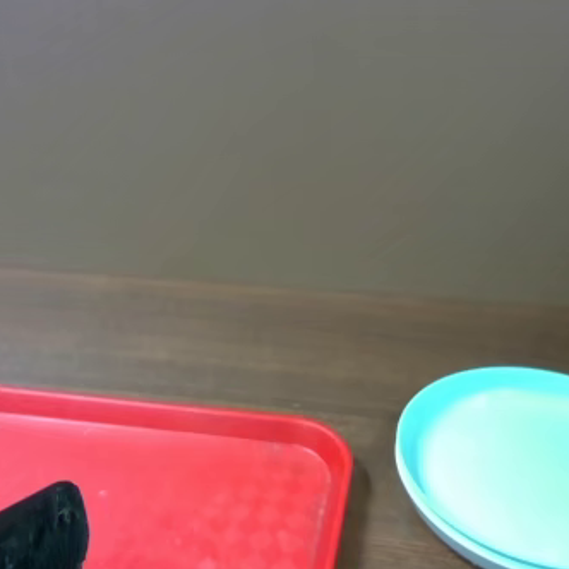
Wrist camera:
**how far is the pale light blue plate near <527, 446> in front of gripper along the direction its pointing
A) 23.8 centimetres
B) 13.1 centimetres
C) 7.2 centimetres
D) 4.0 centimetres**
A

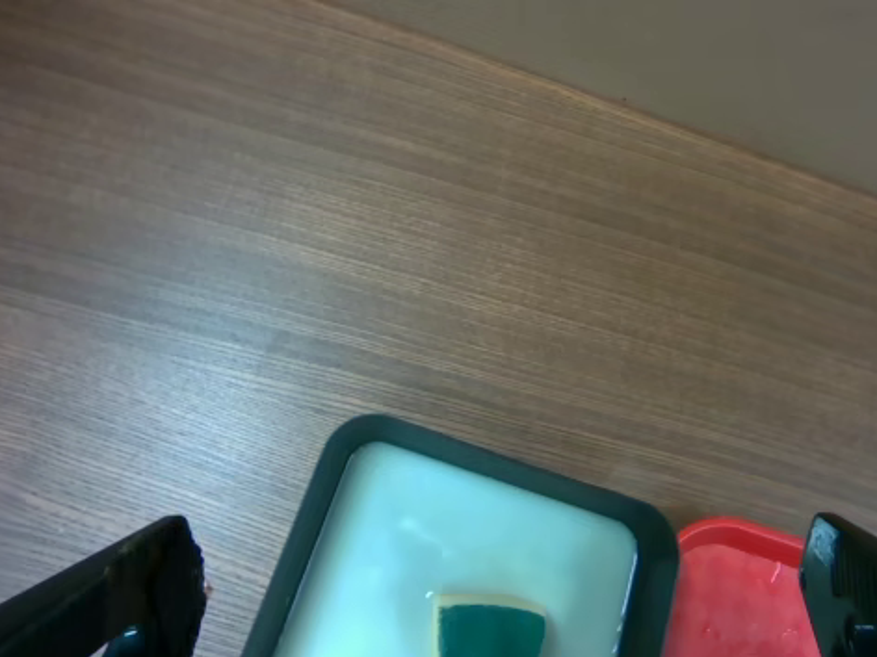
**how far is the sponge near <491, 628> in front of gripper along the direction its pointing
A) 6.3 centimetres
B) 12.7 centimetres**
B

